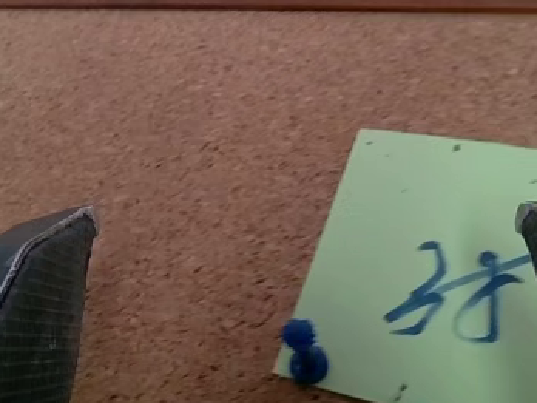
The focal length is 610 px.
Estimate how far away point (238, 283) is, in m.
0.134
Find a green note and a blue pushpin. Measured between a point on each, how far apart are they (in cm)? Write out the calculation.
Green note: pixel (422, 203), depth ≈ 14.1 cm
Blue pushpin: pixel (309, 363), depth ≈ 11.4 cm
Offset across the image ≈ 4.2 cm
Depth offset = 14.1 - 11.4 = 2.7 cm
Straight-line distance = √(offset across the image² + depth offset²) = √(4.2² + 2.7²) = 5.0 cm
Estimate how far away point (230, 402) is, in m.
0.115
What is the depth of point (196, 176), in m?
0.160
